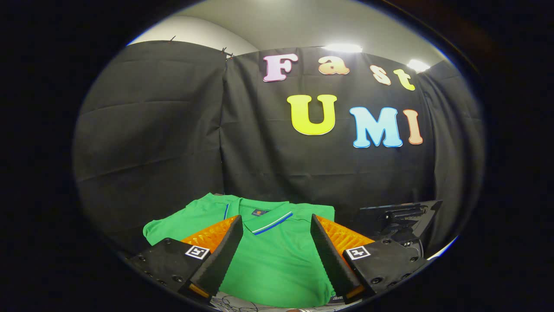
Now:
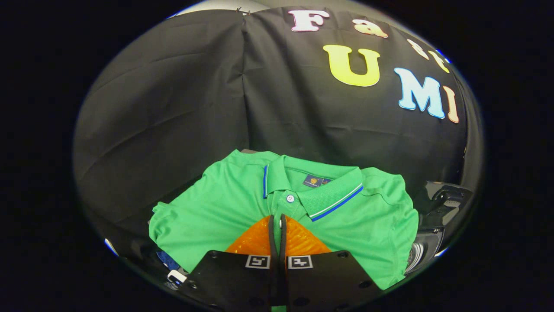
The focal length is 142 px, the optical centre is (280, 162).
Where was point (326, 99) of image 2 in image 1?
[288, 150]
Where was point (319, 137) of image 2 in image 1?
[284, 183]
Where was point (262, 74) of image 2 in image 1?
[235, 129]
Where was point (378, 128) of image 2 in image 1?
[335, 171]
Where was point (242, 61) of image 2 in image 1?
[220, 113]
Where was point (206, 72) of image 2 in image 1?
[190, 123]
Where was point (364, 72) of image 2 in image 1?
[321, 120]
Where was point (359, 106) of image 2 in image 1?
[317, 153]
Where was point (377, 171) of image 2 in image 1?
[310, 205]
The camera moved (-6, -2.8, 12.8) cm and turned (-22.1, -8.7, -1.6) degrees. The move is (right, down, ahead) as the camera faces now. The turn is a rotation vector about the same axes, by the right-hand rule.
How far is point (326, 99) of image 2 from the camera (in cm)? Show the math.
Same point in image 1: (288, 150)
Lens distortion: too large to triangulate
Depth ≈ 67.3 cm
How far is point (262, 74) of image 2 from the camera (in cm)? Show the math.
Same point in image 1: (235, 129)
Lens distortion: too large to triangulate
Depth ≈ 63.9 cm
